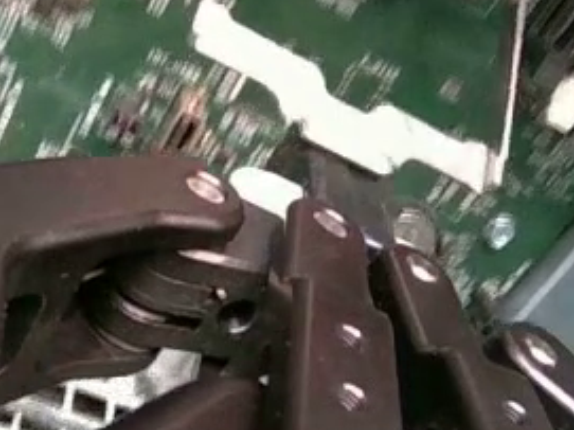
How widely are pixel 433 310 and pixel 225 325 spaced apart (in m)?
0.03

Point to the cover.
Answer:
[356,119]

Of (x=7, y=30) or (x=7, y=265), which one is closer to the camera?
(x=7, y=265)

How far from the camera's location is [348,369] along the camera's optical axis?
0.297 ft

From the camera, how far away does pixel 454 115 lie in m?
0.21

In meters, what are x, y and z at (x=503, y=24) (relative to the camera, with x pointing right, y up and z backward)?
(0.050, 0.044, -0.195)

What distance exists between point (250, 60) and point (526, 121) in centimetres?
7.0

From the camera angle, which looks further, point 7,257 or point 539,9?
point 539,9

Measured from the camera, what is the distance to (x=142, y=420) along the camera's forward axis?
80mm

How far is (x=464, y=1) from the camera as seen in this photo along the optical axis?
0.626 feet

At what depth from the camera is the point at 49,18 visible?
7.28 inches

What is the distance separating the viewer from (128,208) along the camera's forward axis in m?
0.10

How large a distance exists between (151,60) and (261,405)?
0.399ft

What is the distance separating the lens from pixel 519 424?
9.8 centimetres

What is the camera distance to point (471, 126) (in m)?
0.21

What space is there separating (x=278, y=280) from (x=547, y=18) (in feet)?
0.38

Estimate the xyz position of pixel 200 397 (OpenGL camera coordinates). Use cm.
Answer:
(-0.9, -1.9, -8.6)
